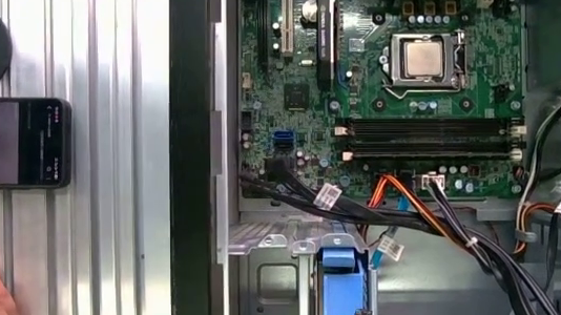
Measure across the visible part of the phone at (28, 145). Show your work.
Real span ≈ 7.9 cm
Edges: (28, 98), (28, 188)
Span in the image = 188 - 98 = 90 px
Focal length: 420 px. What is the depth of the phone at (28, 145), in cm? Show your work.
Depth = focal length * real span / span in the image = 420 * 7.9 / 90 = 36.9 cm
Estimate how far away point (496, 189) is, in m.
0.36
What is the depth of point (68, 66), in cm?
37.2
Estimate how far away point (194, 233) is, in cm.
20.0
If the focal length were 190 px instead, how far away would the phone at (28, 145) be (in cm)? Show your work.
Depth = focal length * real span / span in the image = 190 * 7.9 / 90 = 16.7 cm
